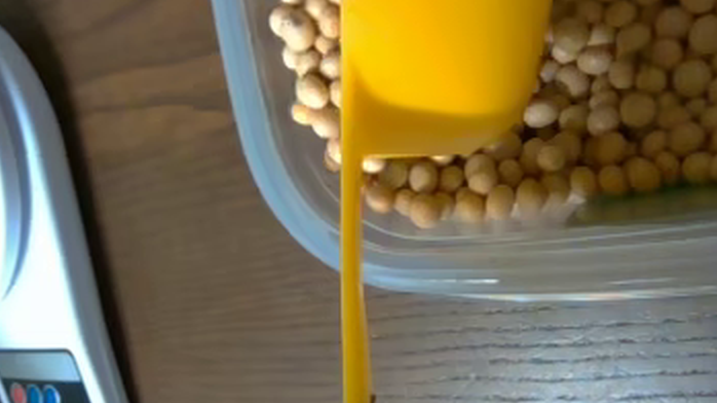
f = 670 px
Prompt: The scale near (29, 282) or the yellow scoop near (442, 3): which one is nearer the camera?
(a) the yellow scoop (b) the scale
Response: (a)

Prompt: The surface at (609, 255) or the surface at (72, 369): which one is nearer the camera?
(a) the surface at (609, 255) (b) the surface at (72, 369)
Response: (a)

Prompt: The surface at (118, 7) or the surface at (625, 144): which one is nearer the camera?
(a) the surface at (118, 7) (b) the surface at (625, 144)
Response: (b)

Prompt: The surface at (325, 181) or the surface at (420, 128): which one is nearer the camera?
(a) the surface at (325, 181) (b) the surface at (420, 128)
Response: (b)

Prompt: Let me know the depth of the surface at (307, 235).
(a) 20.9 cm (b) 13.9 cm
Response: (b)

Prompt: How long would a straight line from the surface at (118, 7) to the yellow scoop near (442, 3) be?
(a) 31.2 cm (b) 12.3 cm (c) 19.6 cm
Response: (c)

